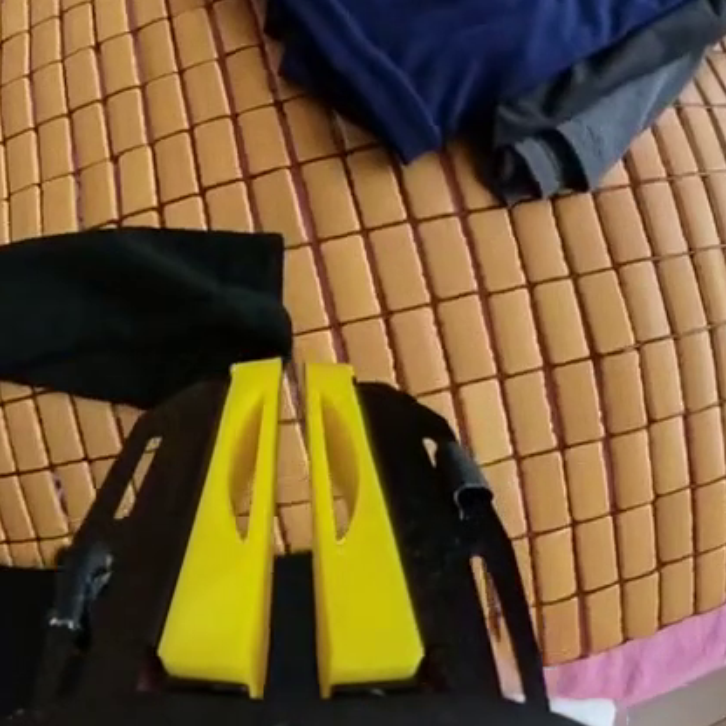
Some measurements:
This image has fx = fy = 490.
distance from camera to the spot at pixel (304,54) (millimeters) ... 206
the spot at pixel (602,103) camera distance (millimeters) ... 196
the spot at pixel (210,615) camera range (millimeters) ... 61
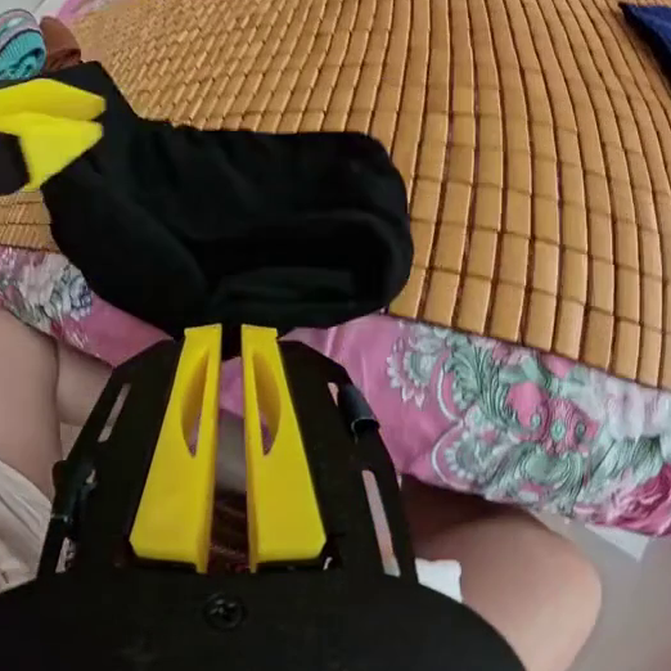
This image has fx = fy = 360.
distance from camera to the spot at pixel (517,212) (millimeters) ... 253
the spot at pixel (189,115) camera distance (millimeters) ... 357
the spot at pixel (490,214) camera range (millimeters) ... 257
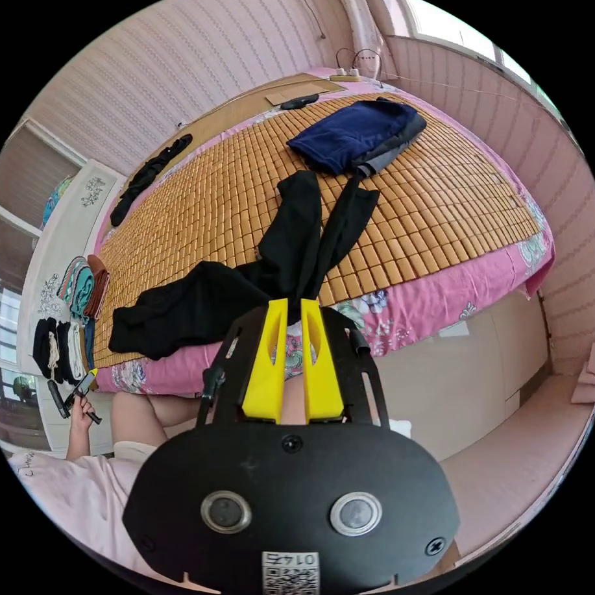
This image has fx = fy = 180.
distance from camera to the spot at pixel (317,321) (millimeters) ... 98
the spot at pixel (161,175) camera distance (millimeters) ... 695
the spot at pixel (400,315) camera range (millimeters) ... 254
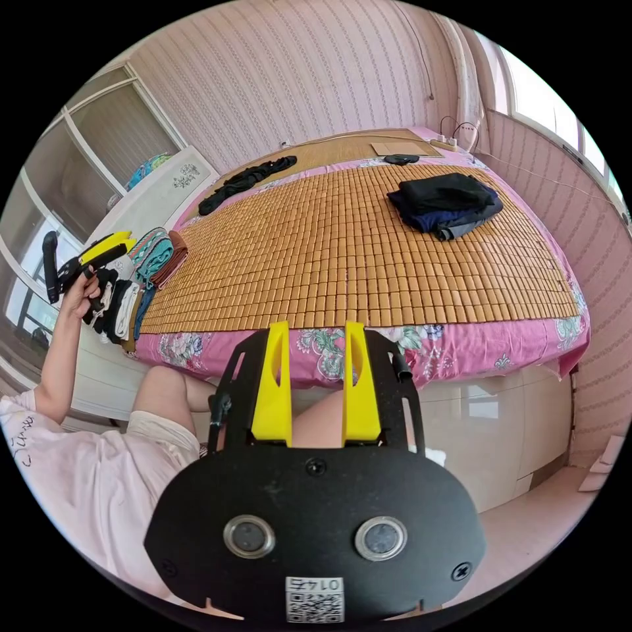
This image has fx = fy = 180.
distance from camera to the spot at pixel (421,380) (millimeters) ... 329
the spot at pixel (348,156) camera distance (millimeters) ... 783
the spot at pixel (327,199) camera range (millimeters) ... 604
